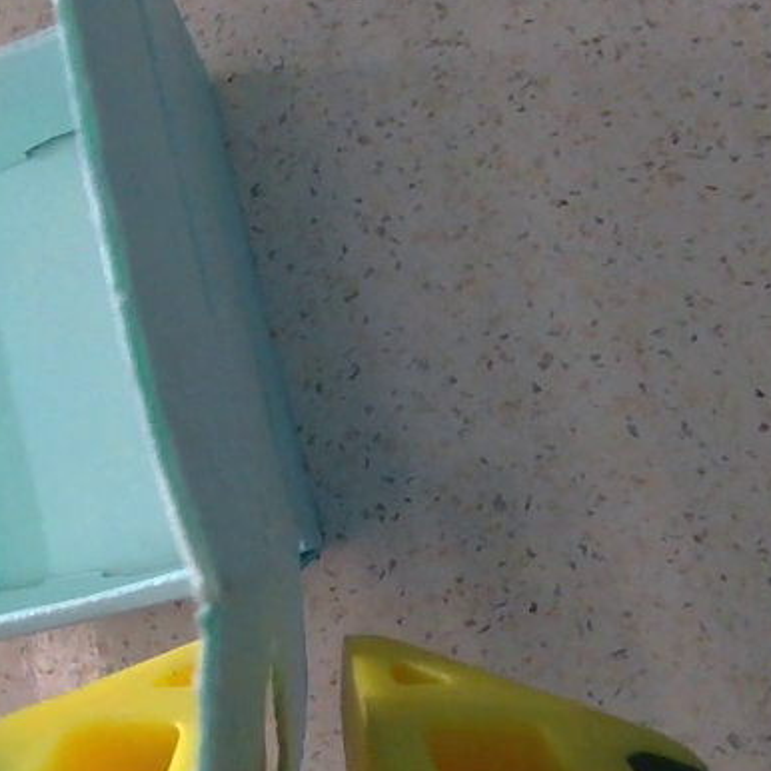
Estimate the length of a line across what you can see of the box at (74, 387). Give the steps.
Real size ~ 15.3 cm
Edge pixels: (7, 46), (118, 610)
Size in the image = sqrt((118 - 7)**2 + (610 - 46)**2) = 575 px
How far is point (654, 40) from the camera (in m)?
0.217
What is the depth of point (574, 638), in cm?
19.9
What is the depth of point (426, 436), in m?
0.214
